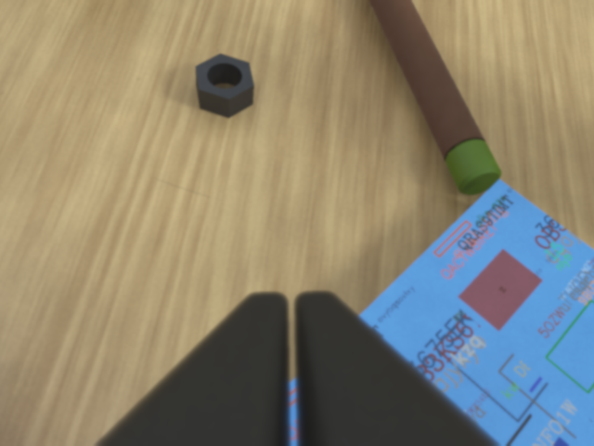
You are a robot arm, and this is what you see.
The nut at pixel (225, 74) — depth? Roughly is fine. around 20 cm
Give me the range from the camera to the marker at pixel (438, 97). Roughly is fine. around 19 cm
Give me the range from the camera to the spot at (84, 333). Roughly is fine. around 15 cm
How far would I have to move to get from the nut at pixel (225, 74) to the spot at (552, 146) in a straight line? Roughly is fine. around 10 cm
Camera-to-spot at (277, 51) range? Roughly is fine. around 21 cm
